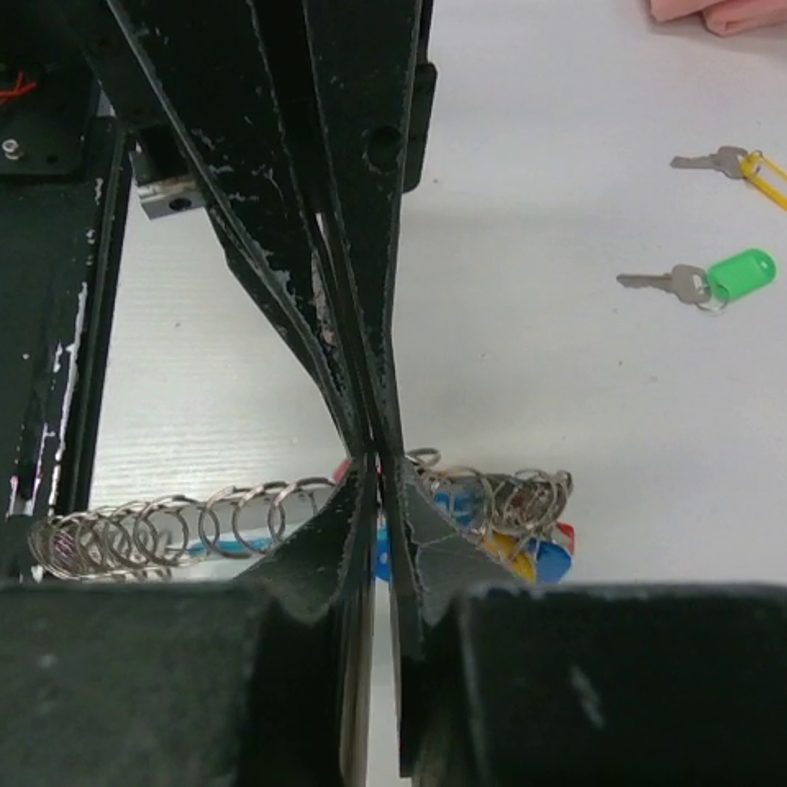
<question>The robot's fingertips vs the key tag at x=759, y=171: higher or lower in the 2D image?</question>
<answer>Lower.</answer>
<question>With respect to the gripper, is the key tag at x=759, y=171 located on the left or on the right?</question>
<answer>Right.</answer>
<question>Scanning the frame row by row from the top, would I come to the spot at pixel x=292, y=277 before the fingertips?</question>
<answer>Yes.</answer>
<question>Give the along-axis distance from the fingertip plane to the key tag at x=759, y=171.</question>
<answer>10.8 in.</answer>
